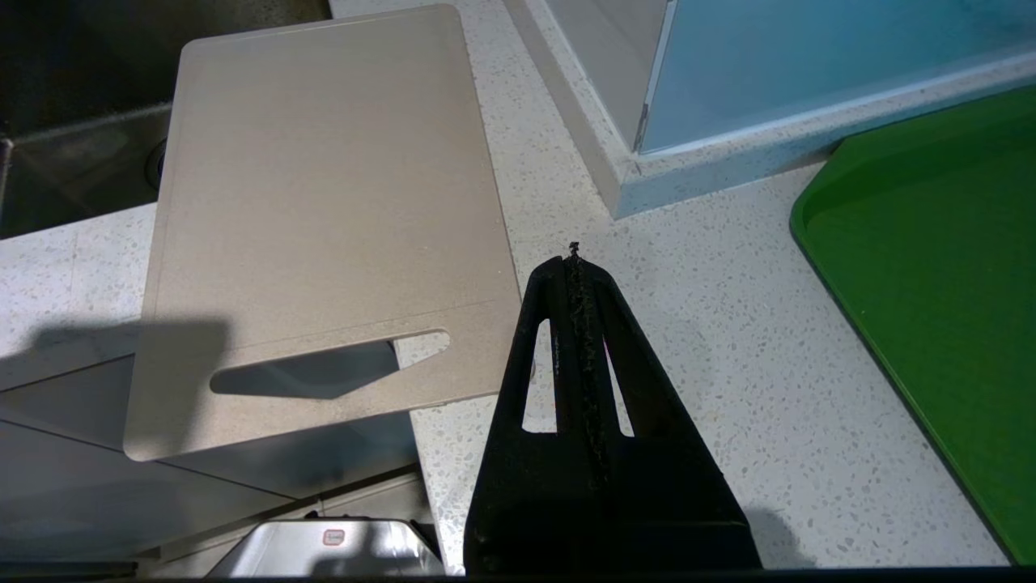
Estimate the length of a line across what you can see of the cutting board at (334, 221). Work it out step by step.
Physical size ≈ 25.6 cm
Opposite edges: (150, 254), (498, 193)
Size in pixels = sqrt((498 - 150)^2 + (254 - 193)^2) = 353 px
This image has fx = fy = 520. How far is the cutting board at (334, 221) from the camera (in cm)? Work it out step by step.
Depth = focal length * physical size / size in pixels = 520 * 25.6 / 353 = 37.7 cm
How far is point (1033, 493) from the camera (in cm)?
28.7
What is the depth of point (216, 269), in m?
0.365
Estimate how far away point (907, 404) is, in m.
0.313
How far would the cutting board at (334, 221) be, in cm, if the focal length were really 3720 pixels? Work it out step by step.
Depth = focal length * physical size / size in pixels = 3720 * 25.6 / 353 = 269.8 cm
